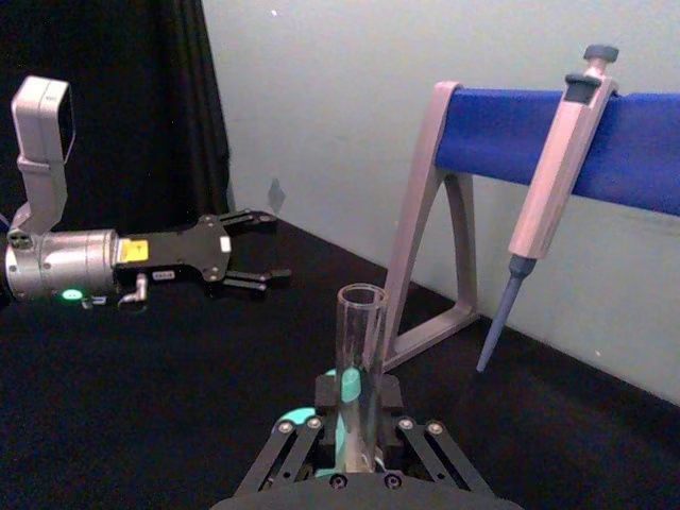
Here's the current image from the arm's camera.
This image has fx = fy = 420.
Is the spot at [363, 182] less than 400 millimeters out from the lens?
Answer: Nope.
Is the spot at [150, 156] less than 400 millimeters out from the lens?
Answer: Nope.
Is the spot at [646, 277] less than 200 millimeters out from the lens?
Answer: Nope.
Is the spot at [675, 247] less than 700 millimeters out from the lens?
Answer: Yep.
